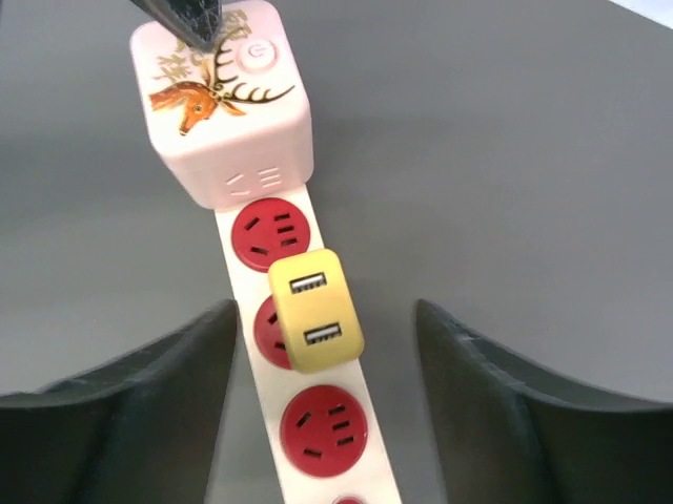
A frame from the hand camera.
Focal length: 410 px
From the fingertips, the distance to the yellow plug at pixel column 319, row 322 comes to 0.2 inches.
